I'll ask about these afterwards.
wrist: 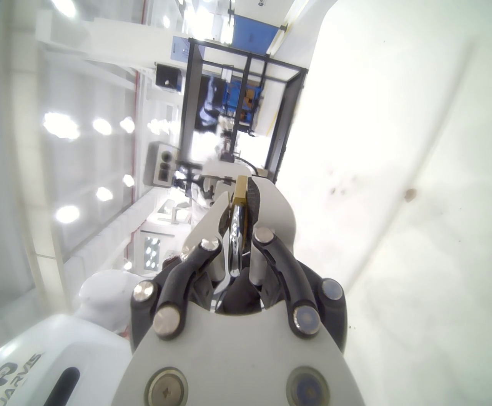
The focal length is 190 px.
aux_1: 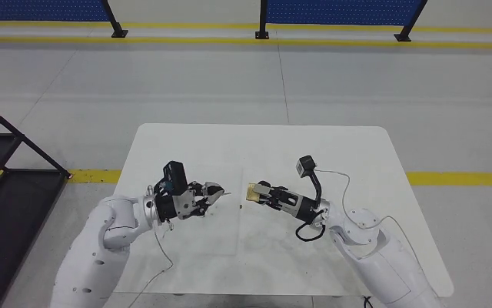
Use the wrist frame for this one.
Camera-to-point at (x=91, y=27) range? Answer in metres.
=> 2.6 m
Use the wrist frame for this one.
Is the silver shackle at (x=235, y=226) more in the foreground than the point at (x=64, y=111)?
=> yes
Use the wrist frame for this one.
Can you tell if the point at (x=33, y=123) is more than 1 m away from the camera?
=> yes
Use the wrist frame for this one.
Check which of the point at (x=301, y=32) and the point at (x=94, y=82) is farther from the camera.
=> the point at (x=94, y=82)
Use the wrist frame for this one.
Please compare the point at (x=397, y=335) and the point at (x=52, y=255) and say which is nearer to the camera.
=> the point at (x=397, y=335)
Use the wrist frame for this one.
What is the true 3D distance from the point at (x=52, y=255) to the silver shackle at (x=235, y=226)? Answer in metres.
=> 4.3 m
